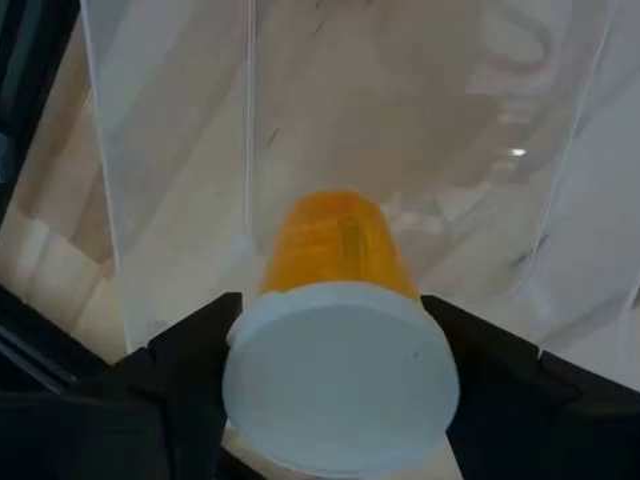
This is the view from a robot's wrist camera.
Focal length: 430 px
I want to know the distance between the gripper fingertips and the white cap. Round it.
about 4 cm
